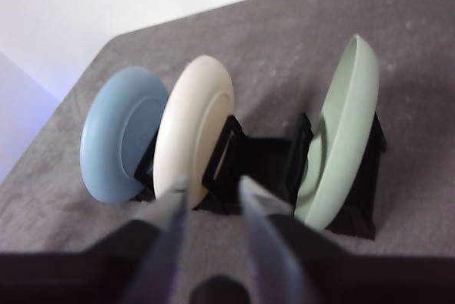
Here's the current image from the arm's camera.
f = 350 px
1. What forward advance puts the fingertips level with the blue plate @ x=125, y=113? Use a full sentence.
Moving straight along its axis, the tool tip reaches the level of the blue plate @ x=125, y=113 after 33.2cm.
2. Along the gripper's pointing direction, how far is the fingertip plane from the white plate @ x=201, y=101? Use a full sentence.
Only counting the approach direction, the white plate @ x=201, y=101 is forward of the fingertip plane by 23.4cm.
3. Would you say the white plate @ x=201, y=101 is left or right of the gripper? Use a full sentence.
From the hand's current position, the white plate @ x=201, y=101 is to the left.
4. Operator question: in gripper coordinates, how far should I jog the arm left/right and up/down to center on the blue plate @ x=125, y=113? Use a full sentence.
In gripper coordinates, pointing the fingers straight at the blue plate @ x=125, y=113 calls for a shift of 12.1cm to the left and 9.1cm down.
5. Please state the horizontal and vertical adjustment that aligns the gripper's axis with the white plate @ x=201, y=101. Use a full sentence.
The alignment correction needed for the white plate @ x=201, y=101 in the gripper frame is 1.4cm to the left and 4.2cm down.
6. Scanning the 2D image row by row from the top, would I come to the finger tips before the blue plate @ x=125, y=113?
No.
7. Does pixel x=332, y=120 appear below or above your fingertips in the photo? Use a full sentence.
In the photo, pixel x=332, y=120 is above the fingertips.
